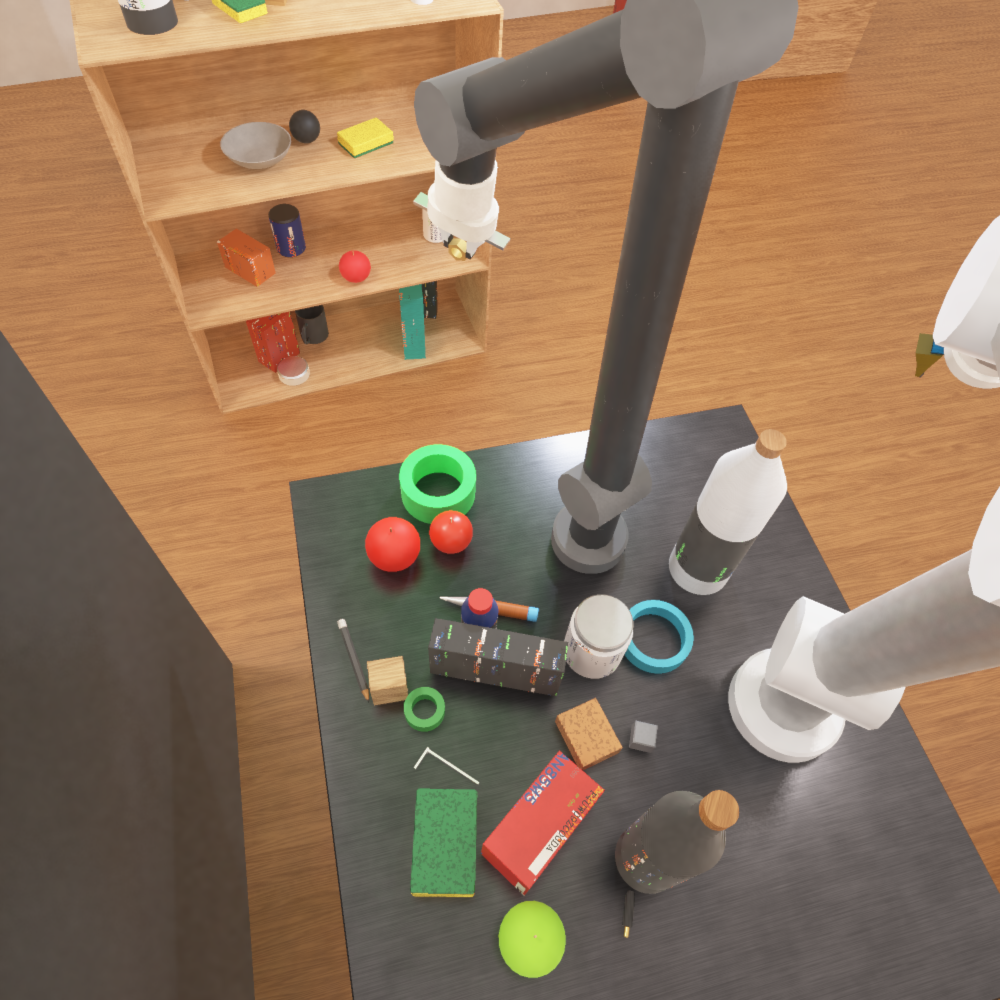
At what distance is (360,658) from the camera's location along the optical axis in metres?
1.019

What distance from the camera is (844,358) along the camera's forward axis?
7.495ft

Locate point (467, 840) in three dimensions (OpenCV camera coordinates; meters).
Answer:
(-0.037, 0.388, 0.871)

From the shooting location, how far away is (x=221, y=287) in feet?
6.153

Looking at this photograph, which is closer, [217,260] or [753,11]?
[753,11]

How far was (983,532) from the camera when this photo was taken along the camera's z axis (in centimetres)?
47.8

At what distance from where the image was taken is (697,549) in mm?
1014

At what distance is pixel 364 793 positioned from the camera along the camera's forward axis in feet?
3.046

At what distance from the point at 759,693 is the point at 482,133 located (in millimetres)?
742

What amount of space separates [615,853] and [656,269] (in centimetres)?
66.2

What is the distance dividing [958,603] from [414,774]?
650 millimetres

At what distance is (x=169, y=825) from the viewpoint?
108.1cm

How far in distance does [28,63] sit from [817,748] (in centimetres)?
338.1

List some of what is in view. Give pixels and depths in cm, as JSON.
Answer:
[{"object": "nut", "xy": [457, 249], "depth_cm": 102.4}, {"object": "sponge", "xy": [444, 843], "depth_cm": 86.8}]

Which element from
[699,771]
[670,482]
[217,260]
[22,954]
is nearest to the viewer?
[22,954]

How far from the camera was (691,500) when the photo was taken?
3.875 ft

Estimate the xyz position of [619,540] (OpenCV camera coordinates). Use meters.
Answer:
(0.171, 0.058, 1.096)

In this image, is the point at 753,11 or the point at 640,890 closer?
the point at 753,11
